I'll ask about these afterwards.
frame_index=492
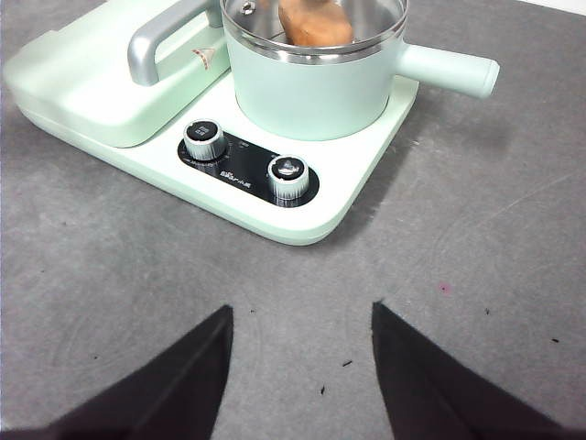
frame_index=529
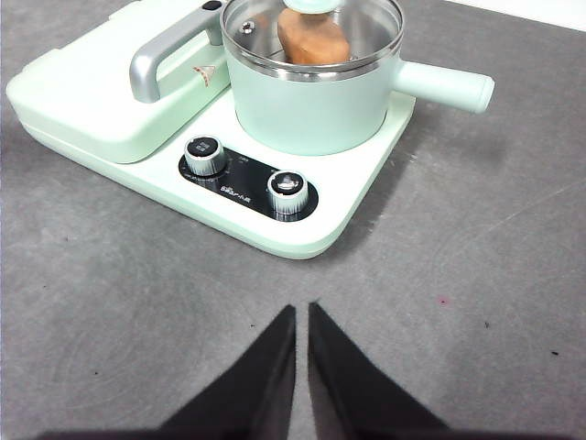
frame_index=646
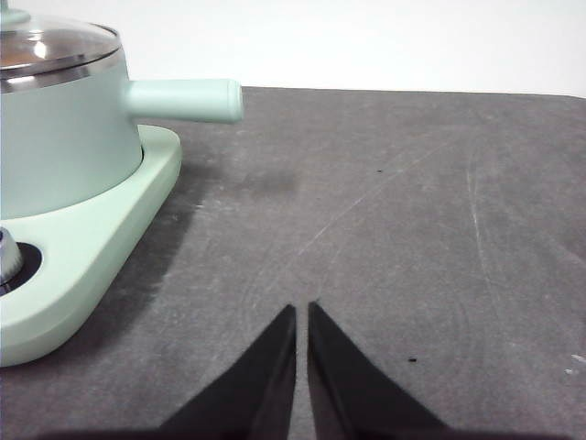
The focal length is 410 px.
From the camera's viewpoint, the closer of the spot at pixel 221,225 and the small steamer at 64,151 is the small steamer at 64,151.
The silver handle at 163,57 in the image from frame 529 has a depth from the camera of 363 millimetres.
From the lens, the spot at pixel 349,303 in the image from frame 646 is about 286 millimetres away.
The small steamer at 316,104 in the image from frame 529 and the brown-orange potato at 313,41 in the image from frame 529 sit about 62 millimetres from each other.
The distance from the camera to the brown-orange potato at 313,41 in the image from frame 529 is 356 millimetres.
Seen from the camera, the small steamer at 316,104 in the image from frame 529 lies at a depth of 337 millimetres.
